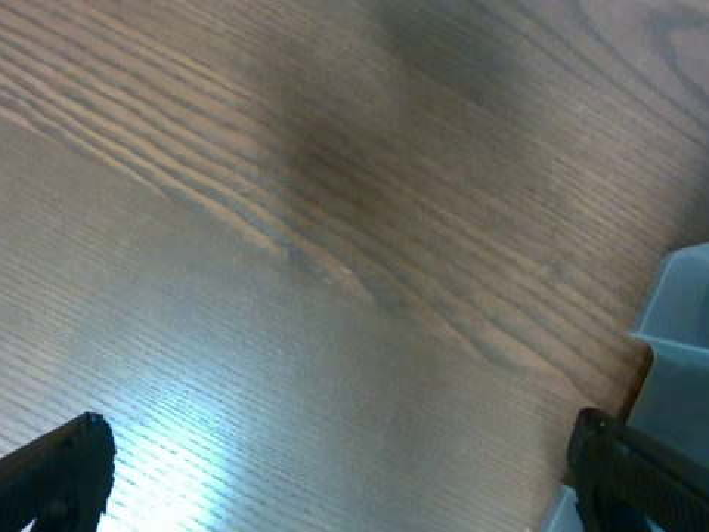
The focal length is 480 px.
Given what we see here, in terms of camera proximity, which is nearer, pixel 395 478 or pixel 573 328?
pixel 395 478

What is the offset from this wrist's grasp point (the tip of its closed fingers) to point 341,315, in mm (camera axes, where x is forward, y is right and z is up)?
(193, -2, 4)

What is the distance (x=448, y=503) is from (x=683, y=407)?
14.1 cm

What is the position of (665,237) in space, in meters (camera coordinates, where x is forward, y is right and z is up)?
(0.323, 0.204, 0.019)

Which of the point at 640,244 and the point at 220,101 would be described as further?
the point at 640,244

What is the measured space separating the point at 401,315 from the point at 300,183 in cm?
10.0

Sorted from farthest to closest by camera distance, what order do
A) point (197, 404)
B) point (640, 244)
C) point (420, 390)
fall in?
point (640, 244)
point (420, 390)
point (197, 404)

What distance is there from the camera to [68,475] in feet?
0.259

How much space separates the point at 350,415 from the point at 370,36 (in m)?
0.233

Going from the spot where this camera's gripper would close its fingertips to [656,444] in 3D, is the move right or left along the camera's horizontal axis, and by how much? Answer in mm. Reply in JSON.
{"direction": "right", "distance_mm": 54}

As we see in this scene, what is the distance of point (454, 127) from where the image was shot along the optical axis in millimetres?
304

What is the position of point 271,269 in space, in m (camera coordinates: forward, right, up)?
(0.283, -0.050, -0.002)

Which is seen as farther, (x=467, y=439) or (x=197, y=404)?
(x=467, y=439)

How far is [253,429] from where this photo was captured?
27.7 centimetres

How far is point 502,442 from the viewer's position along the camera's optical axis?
300 millimetres

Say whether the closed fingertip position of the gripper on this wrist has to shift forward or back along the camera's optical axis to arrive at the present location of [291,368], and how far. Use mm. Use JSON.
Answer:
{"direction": "forward", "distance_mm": 187}

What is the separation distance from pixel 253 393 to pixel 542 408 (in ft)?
0.590

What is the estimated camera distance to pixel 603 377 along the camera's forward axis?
312 mm

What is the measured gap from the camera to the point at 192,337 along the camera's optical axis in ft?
0.899

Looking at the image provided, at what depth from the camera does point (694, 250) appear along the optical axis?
11.94 inches

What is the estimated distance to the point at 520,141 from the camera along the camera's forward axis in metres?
0.311

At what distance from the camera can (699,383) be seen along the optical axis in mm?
258

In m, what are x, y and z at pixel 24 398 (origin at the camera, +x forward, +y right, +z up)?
(0.258, -0.185, -0.074)

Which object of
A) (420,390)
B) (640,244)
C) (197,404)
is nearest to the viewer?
(197,404)

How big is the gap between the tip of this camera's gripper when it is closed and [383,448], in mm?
209

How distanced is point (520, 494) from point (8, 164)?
0.363 metres
